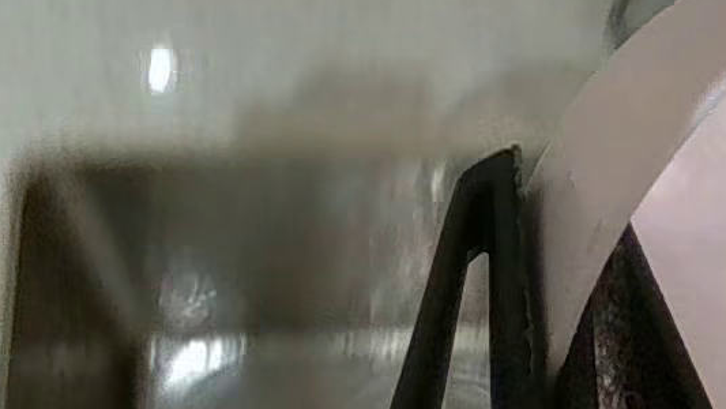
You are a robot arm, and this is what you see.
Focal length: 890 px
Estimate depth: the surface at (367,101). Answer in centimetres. roughly 33.4 cm
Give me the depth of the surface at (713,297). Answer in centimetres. roughly 14.6 cm
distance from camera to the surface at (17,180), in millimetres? roughly 301 mm
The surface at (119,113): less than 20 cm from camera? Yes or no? no
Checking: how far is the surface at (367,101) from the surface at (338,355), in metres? roughly 0.213 m
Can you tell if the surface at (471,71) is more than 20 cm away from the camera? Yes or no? yes
